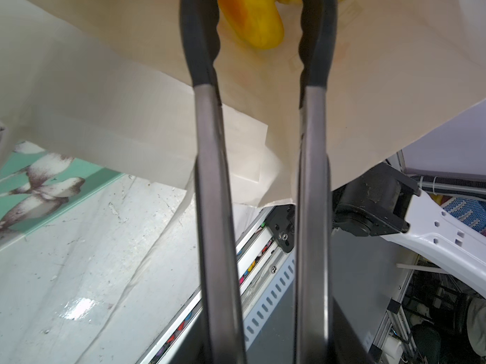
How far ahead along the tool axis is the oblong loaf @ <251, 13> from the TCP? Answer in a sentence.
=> Ignoring sideways offset, the oblong loaf @ <251, 13> is ahead of the fingertips along the gripper's axis by 6.4 inches.
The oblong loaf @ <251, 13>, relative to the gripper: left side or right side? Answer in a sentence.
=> Relative to my fingers, the oblong loaf @ <251, 13> is on my left.
